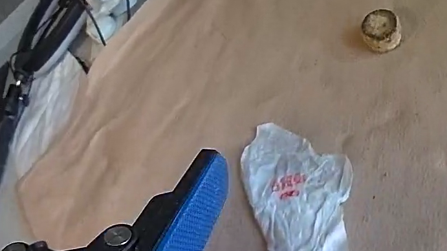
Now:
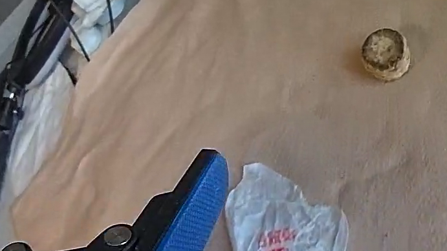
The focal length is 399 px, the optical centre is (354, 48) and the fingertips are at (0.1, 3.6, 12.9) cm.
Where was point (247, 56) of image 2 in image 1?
[257, 37]
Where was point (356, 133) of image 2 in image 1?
[356, 95]
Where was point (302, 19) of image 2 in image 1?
[307, 5]
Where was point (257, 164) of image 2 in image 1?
[268, 124]
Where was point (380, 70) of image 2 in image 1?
[377, 41]
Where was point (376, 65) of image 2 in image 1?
[374, 37]
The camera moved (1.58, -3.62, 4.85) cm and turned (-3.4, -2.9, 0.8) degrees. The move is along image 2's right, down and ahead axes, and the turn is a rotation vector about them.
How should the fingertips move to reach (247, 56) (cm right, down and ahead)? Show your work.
Same point in image 1: (257, 37)
Lens distortion: small
Without the rotation = (257, 37) rotated by (3.4, 2.9, -0.8) degrees = (278, 15)
Shift in y = 15 − 56 = -41 px
Pixels from centre = 15 − 48 = -33 px
Depth = (focal length × move down − pixels from centre × move ahead) ÷ shift = (399 × (-3.62) − (-33) × 4.85) ÷ (-41) = (-1444.38 − (-160.05)) ÷ (-41) = -1284.33 ÷ (-41) = 31.3 cm
Right of the camera ≈ -8.6 cm
Down from the camera ≈ 0.7 cm
From the fingertips = (right, down, depth) − fingertips = (-8.6, 0.7, 31.3) − (0.1, 3.6, 12.9) = (-8.7, -2.9, 18.4) cm
Between the fingers? no
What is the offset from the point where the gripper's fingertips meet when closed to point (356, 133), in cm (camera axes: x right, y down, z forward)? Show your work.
Same point in image 1: (356, 95)
Lens distortion: small
Without the rotation = (356, 95) rotated by (3.4, 2.9, -0.8) degrees = (377, 71)
Shift in y = 71 − 133 = -62 px
Pixels from centre = 71 − 48 = 23 px
Depth = (focal length × move down − pixels from centre × move ahead) ÷ shift = (399 × (-3.62) − 23 × 4.85) ÷ (-62) = (-1444.38 − 111.55) ÷ (-62) = -1555.93 ÷ (-62) = 25.1 cm
Right of the camera = (x − centre x) × depth ÷ focal length = (356 − 354) × 25.1 ÷ 399 = 0.1 cm
Down from the camera = (y − centre y) × depth ÷ focal length = (133 − 48) × 25.1 ÷ 399 = 5.3 cm
From the fingertips = (right, down, depth) − fingertips = (0.1, 5.3, 25.1) − (0.1, 3.6, 12.9) = (0.0, 1.7, 12.2) cm
Between the fingers? no
